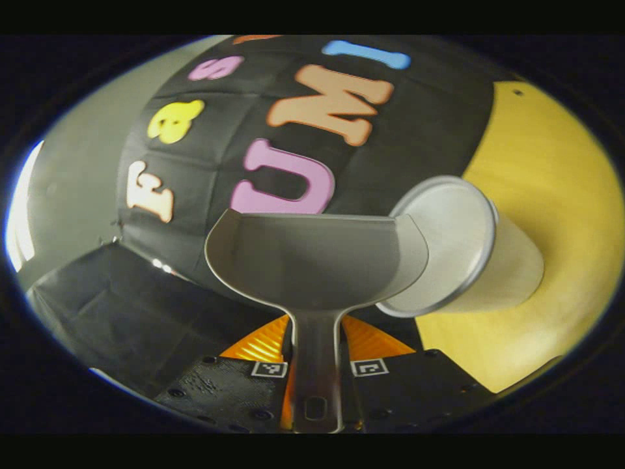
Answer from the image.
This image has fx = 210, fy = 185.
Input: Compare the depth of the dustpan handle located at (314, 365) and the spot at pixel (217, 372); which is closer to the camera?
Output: the spot at pixel (217, 372)
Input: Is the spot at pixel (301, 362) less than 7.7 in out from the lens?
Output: yes
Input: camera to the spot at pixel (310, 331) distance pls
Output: 106 mm
